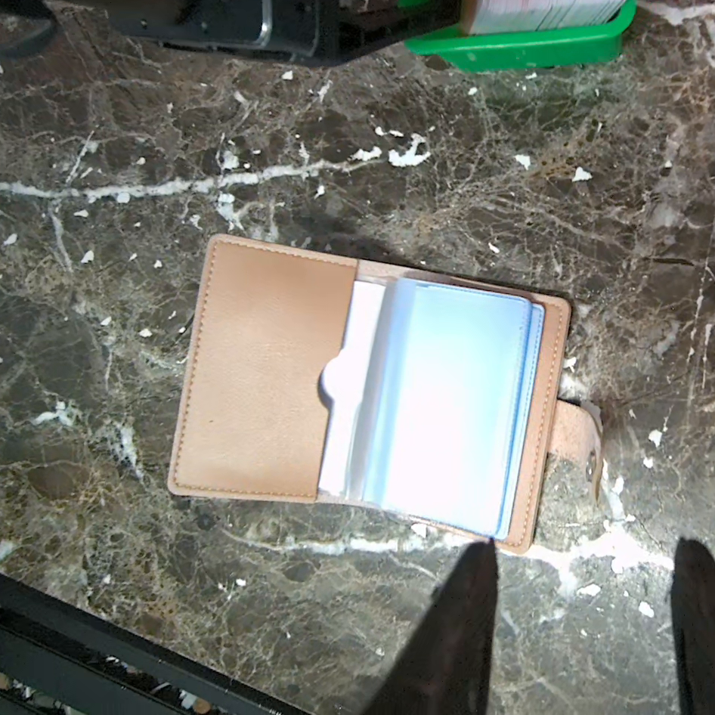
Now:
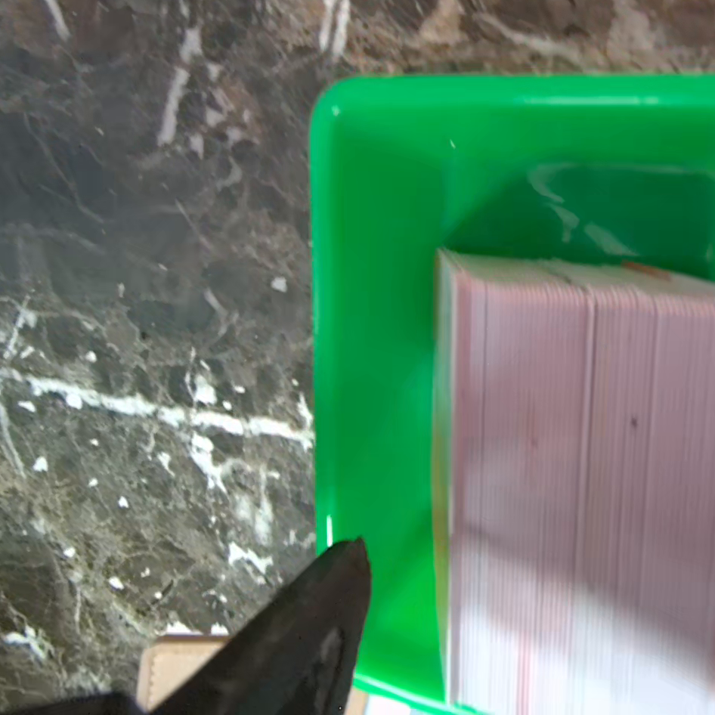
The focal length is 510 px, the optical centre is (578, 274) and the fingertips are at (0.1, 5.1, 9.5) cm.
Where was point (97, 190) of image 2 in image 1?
[157, 45]
